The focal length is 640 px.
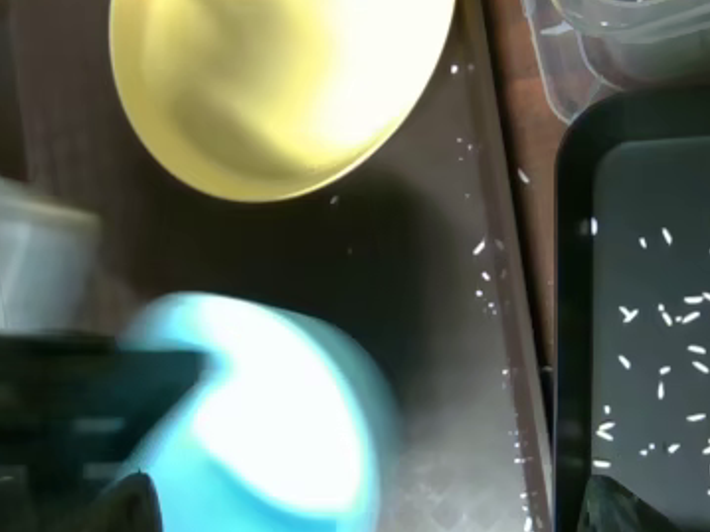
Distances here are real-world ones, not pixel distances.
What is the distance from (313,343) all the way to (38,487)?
0.374 feet

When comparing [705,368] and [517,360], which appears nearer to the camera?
[705,368]

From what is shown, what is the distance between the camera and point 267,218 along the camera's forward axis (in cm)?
32.2

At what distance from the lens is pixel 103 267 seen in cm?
36.6

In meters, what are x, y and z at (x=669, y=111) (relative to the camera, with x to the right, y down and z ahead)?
(0.119, -0.058, 0.244)

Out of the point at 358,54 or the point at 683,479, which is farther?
the point at 358,54

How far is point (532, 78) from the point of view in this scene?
269mm

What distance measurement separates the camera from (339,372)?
0.860ft

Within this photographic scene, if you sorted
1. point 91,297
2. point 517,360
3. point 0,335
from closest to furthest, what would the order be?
point 0,335 → point 517,360 → point 91,297

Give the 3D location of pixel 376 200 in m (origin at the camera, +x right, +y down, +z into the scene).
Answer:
(0.010, -0.030, 0.297)

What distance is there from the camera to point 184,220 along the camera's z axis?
0.34 metres

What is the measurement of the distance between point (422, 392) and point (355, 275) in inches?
2.45

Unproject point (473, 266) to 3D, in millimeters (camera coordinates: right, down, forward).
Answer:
(52, 0, 278)

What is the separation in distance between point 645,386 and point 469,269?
0.09 metres

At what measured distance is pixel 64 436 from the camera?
0.691 ft

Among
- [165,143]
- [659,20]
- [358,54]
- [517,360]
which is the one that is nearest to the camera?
[659,20]

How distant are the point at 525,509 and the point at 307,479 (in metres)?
0.09

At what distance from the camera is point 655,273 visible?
24.9 cm

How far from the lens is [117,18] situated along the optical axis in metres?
0.34

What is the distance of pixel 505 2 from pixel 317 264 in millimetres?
141

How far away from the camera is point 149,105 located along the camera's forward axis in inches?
13.27
